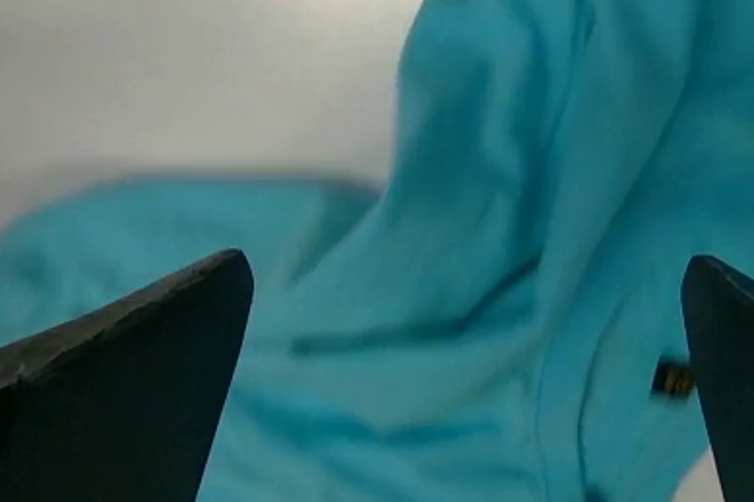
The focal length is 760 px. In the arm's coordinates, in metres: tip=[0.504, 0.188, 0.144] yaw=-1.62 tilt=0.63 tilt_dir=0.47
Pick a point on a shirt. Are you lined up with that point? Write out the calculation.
Shirt: pixel (667, 103)
Spot straight below the gripper: (598, 122)
Error right in the image ≈ 0.023 m
Error up in the image ≈ 0.008 m
Image right, in the arm's axes = (cos(yaw), sin(yaw)) = (cos(-1.62), sin(-1.62)) = (-0.049, -0.999)
Image up, in the arm's axes = (-sin(yaw), cos(yaw)) = (0.999, -0.049)
Move = error right * image right + error up * image up = 0.023 * (-0.049, -0.999) + 0.008 * (0.999, -0.049) = (0.007, -0.023) m
Goal = tip + move = (0.504, 0.188) + (0.007, -0.023) = (0.511, 0.165) m
Length of the move = sqrt(0.007^2 + (-0.023)^2) = 0.024 m
Lined up (within 0.02 m)? 0.024 >= 0.02, so no
